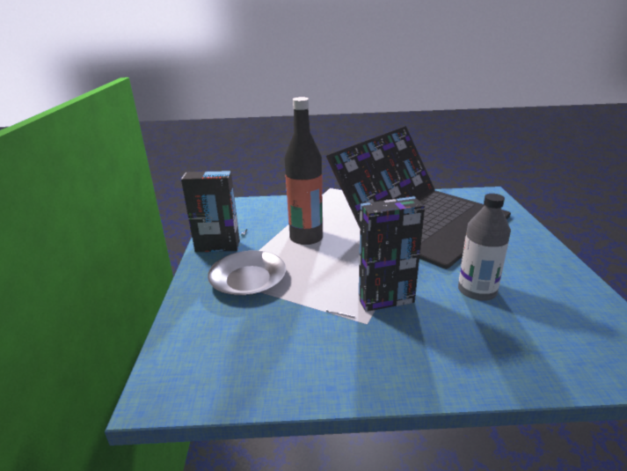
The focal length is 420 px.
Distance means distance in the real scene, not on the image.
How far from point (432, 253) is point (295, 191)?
301mm

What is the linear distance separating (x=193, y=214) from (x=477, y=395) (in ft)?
1.978

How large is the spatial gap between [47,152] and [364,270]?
0.541 meters

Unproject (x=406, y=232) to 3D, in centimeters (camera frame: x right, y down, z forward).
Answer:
(14.5, -0.4, 65.9)

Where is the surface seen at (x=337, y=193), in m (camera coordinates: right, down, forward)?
(0.065, -0.116, 1.153)

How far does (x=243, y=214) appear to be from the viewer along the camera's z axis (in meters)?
1.057

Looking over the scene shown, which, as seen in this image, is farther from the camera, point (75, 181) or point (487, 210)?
point (75, 181)

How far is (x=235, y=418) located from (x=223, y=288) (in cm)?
26.8

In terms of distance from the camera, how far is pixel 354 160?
96.8cm

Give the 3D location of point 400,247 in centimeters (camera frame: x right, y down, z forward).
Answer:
(13.8, 1.9, 67.0)

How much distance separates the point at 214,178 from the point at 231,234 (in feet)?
0.418

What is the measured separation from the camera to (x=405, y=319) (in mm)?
699

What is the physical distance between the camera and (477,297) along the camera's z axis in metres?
0.734

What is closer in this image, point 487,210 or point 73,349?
point 487,210

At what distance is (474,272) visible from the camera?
71.5 cm

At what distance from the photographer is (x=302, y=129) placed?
2.677 feet

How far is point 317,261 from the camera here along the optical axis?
0.859 metres

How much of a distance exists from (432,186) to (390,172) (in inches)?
6.19

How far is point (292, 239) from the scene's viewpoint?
927mm

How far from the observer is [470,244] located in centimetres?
70.2
